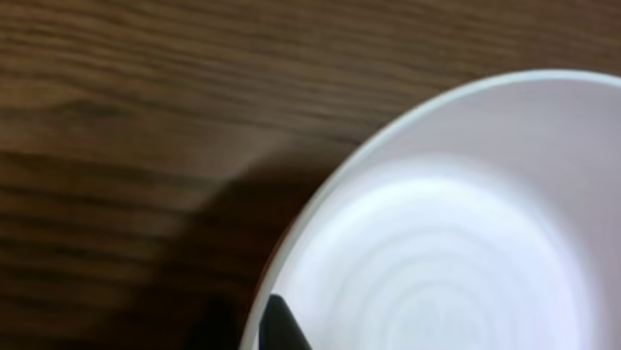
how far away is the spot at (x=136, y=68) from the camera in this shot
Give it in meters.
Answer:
0.135
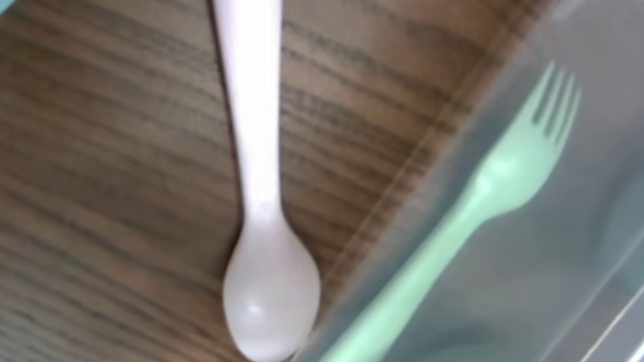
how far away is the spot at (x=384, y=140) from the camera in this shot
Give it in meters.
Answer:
0.187
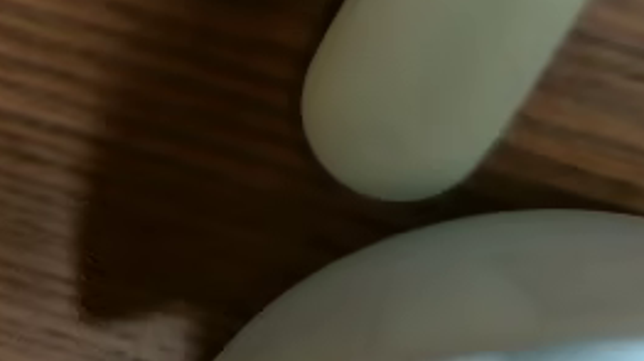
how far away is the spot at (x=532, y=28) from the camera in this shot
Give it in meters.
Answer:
0.087
